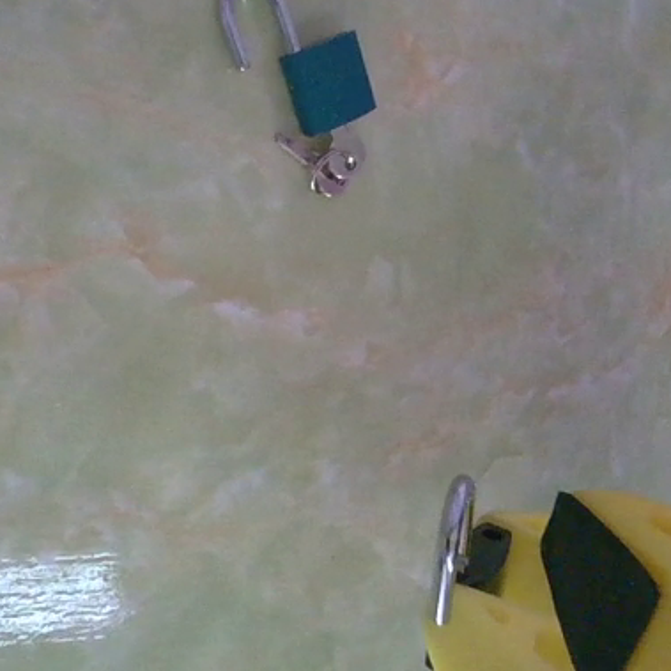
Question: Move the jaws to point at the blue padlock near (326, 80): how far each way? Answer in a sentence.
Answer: The move is 22 mm right and 21 mm up.

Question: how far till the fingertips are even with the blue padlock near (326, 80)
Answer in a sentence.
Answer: The blue padlock near (326, 80) is 133 mm ahead.

